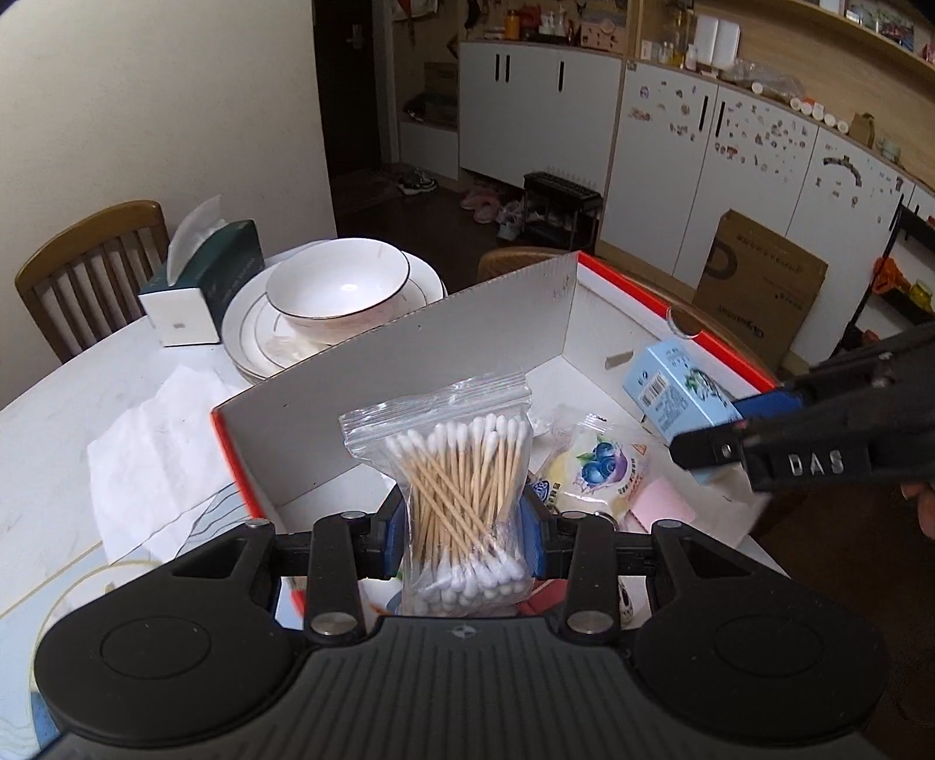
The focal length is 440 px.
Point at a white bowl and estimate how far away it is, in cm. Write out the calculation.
Location: (339, 289)
Edges: (281, 312), (408, 259)
Size in the image = √((408 - 281)² + (312 - 259)²) = 138 px
True size ≈ 11.0 cm
Depth = focal length · true size / size in the image = 440 · 11.0 / 138 = 35.1 cm
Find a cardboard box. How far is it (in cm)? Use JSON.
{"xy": [761, 283], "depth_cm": 128.6}
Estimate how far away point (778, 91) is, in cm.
100.9
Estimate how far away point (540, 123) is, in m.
1.810
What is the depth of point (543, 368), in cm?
38.2
